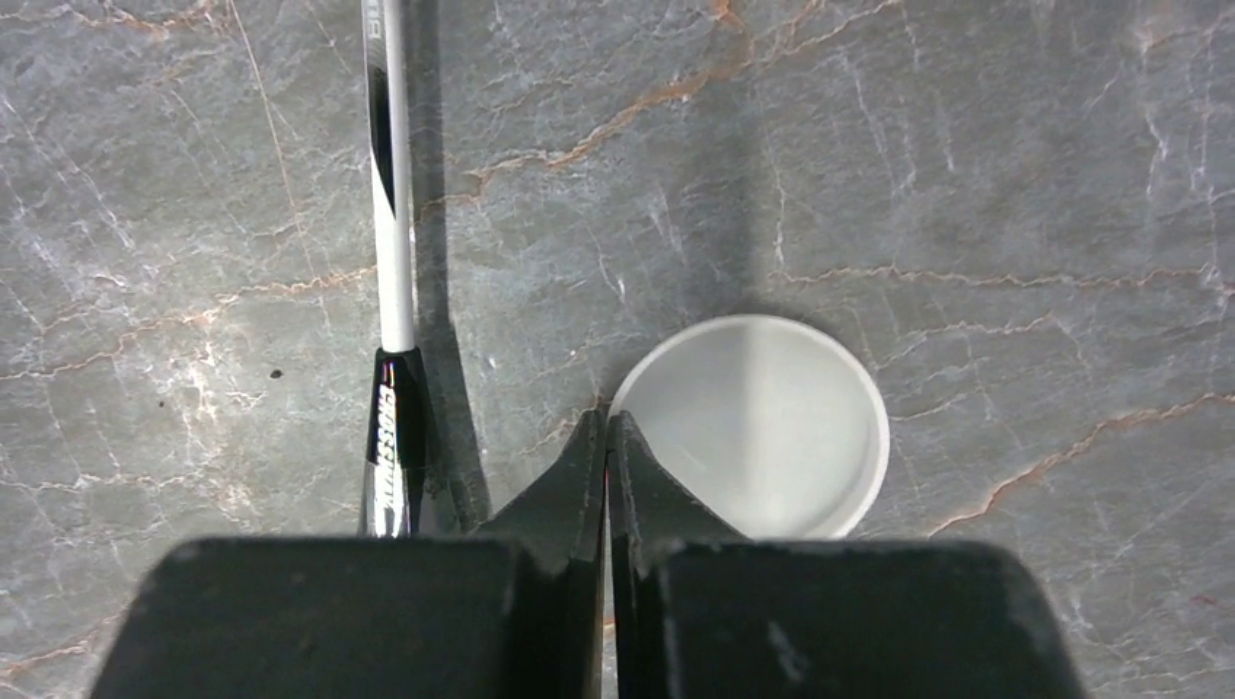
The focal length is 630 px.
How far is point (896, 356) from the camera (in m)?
0.145
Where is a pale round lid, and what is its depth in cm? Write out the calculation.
Position in the image: (772, 430)
Edges: (675, 336), (866, 510)
Size in pixels = √((866 - 675)² + (510 - 336)²) = 258 px
Physical size ≈ 6.6 cm
Depth = focal length · physical size / size in pixels = 630 · 6.6 / 258 = 16.1 cm
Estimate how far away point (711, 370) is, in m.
0.149
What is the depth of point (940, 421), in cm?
14.9
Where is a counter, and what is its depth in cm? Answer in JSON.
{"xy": [947, 175], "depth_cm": 13.3}
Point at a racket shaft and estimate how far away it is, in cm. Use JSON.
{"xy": [391, 219], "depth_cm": 12.9}
